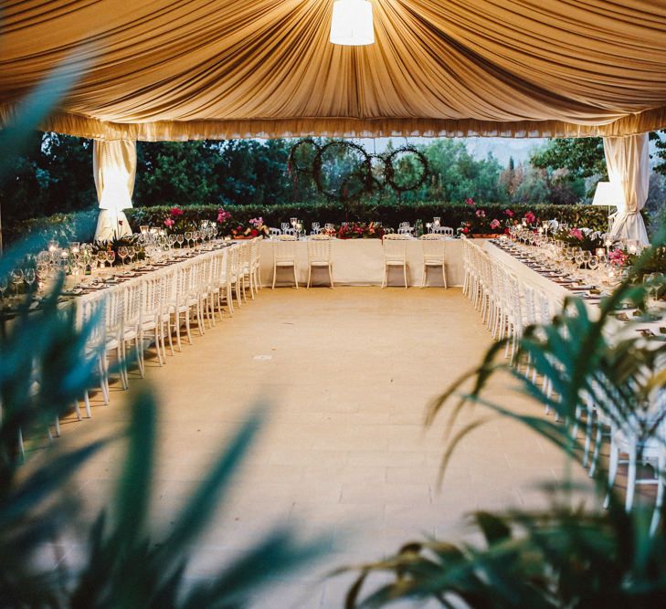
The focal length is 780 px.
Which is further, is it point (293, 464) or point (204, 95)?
point (204, 95)

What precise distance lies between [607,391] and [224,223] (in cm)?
1195

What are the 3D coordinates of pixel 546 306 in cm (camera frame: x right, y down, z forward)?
(146, 1, 532)

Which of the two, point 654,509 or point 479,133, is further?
point 479,133

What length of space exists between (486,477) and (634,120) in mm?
7439

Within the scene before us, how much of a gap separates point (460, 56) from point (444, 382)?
154 inches

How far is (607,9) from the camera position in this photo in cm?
535

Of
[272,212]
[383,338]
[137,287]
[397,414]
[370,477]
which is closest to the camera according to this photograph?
[370,477]

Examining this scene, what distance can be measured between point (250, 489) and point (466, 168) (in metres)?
16.4

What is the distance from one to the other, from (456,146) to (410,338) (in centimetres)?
1270

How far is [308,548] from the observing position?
19.4 inches

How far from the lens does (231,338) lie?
8258 millimetres

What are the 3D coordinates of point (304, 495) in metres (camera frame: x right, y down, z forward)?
(-0.15, 1.01, 4.09)

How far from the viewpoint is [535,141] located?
75.7 feet

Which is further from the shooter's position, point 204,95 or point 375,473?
point 204,95

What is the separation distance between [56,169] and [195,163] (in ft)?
11.3

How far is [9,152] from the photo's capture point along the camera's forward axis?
55cm

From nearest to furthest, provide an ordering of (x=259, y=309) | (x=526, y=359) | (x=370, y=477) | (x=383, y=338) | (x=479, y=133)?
(x=526, y=359) < (x=370, y=477) < (x=383, y=338) < (x=259, y=309) < (x=479, y=133)

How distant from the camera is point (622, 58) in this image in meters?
6.64

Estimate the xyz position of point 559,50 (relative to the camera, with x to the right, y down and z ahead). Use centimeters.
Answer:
(200, -224, 685)

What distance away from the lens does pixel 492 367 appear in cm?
100

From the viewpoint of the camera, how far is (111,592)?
515 millimetres

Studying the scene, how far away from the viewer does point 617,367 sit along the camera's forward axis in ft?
3.72
